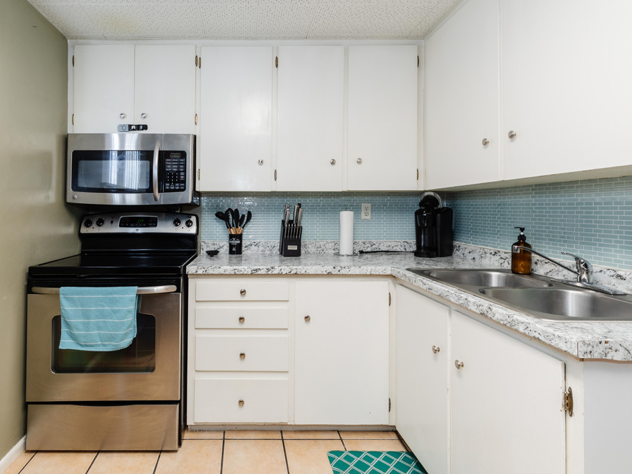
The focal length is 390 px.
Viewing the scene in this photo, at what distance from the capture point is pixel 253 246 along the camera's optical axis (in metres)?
2.51

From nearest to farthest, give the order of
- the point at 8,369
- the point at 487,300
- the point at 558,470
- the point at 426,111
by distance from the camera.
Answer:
1. the point at 558,470
2. the point at 487,300
3. the point at 8,369
4. the point at 426,111

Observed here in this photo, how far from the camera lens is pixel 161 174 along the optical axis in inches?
84.9

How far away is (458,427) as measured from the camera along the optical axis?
1300 millimetres

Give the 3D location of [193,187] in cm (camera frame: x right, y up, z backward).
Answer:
(-69, 28, -223)

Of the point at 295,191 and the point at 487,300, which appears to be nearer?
the point at 487,300

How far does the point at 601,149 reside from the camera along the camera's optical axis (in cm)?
105

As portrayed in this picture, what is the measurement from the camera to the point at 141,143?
216 centimetres

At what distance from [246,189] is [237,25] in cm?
86

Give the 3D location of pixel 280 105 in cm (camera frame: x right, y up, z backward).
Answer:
(-20, 74, -221)

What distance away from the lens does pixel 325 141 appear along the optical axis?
222 centimetres

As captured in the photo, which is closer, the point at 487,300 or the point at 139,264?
the point at 487,300

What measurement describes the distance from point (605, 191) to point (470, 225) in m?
0.91

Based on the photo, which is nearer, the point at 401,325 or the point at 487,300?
the point at 487,300

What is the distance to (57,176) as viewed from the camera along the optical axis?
2.12 meters

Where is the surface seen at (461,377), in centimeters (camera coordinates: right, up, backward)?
(49, -47, -128)

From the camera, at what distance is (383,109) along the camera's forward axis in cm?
222

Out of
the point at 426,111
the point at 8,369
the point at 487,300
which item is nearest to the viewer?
the point at 487,300

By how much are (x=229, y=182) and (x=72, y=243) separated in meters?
0.97

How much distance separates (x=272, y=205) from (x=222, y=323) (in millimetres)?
886

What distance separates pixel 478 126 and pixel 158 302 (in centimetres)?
162

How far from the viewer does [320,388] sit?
195 centimetres

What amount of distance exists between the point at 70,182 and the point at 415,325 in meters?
1.93
